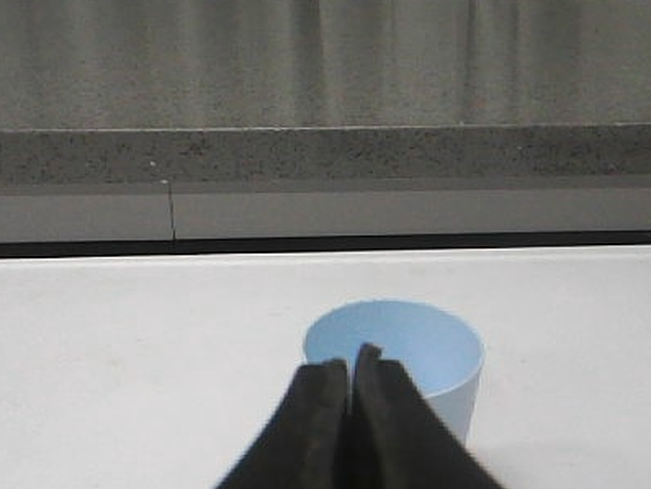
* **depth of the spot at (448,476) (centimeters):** 8.5
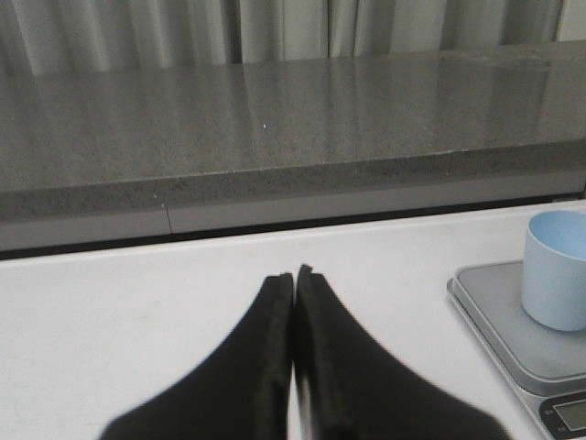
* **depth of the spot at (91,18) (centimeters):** 100.4
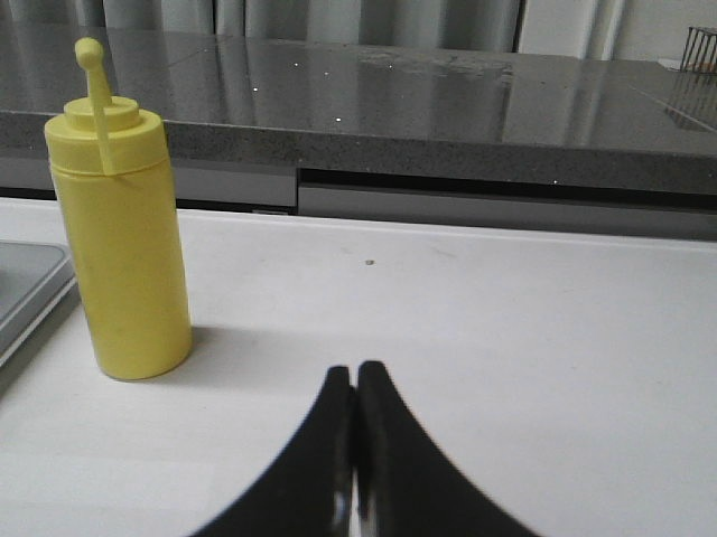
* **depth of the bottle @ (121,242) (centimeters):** 30.9
